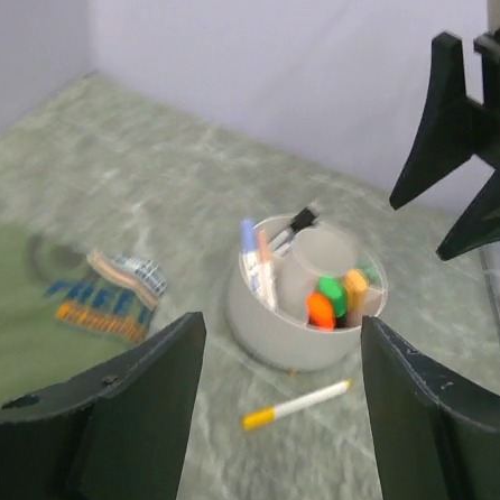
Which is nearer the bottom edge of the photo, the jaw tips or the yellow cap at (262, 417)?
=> The yellow cap at (262, 417)
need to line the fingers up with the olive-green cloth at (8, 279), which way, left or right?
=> Left
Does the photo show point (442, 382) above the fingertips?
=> No
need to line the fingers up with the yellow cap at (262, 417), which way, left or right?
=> Left
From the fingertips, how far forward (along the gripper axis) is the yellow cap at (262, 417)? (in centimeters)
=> 7.1 cm
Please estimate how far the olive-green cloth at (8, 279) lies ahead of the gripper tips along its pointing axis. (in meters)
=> 0.160 m
